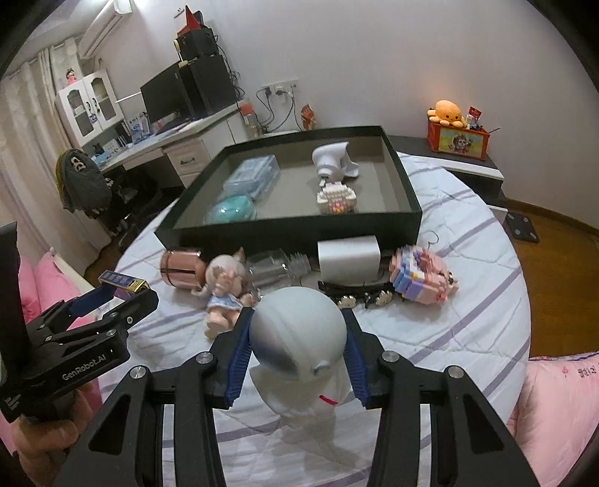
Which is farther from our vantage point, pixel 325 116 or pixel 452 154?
pixel 325 116

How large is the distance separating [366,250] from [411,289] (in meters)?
0.046

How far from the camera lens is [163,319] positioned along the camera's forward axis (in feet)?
0.689

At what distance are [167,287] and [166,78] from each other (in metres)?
1.643

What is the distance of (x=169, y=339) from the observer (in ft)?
0.632

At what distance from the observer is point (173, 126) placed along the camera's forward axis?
1.240 m

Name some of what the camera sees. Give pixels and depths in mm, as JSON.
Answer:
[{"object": "pink brick toy", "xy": [421, 275], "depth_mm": 150}, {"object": "doll", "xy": [225, 289], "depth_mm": 185}, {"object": "white charger", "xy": [348, 259], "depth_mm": 175}]

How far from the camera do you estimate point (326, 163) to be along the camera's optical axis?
27.8cm

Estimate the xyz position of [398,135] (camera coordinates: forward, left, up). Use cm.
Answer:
(112.9, -60.9, 71.5)

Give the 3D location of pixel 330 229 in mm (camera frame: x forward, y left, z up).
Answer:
(189, -29, 23)

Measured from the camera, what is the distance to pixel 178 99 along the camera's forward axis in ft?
3.782

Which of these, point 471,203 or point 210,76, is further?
point 210,76

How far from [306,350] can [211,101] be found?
4.558 ft

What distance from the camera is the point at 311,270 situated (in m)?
0.216

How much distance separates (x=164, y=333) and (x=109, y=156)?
7.824 feet

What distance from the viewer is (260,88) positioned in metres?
1.153

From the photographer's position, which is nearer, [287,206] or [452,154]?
[287,206]

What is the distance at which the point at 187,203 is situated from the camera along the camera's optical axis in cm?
29.0
